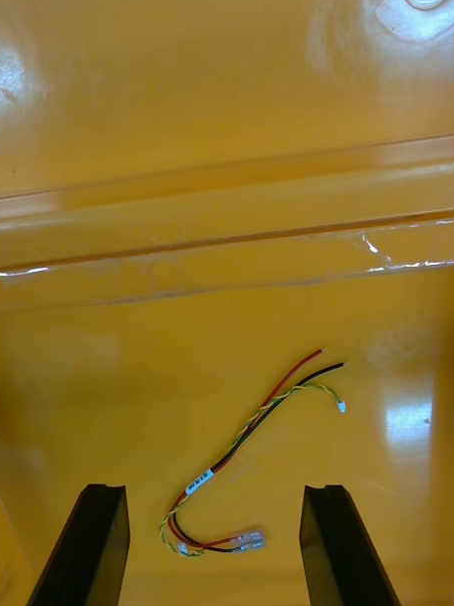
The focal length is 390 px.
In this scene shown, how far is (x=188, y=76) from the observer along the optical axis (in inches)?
6.41

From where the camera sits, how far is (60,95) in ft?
0.544

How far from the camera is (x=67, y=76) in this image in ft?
0.535

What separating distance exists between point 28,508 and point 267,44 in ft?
0.978

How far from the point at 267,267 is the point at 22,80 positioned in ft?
0.446

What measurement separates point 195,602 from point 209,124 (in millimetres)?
319

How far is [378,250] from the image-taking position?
4.83 inches

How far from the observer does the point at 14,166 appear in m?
0.177

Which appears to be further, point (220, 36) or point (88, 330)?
point (88, 330)

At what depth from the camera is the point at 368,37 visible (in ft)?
0.517

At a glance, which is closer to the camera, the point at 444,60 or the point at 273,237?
the point at 273,237

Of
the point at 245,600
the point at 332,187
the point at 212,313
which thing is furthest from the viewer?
the point at 245,600

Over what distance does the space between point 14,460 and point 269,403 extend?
162 mm

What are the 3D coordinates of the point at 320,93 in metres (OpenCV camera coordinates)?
(0.039, -0.088, 0.165)

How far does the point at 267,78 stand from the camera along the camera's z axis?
163 millimetres

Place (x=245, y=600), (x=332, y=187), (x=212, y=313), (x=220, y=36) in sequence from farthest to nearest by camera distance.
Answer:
1. (x=245, y=600)
2. (x=212, y=313)
3. (x=220, y=36)
4. (x=332, y=187)

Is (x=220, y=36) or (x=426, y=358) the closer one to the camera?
(x=220, y=36)

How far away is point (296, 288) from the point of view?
0.196 meters

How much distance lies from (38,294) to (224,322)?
0.097 m

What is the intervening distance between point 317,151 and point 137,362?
138 mm

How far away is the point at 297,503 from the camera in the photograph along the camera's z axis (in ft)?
0.809

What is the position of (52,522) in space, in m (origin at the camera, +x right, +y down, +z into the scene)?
(-0.117, 0.148, 0.257)

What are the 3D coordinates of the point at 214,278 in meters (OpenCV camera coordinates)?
(-0.004, -0.008, 0.126)
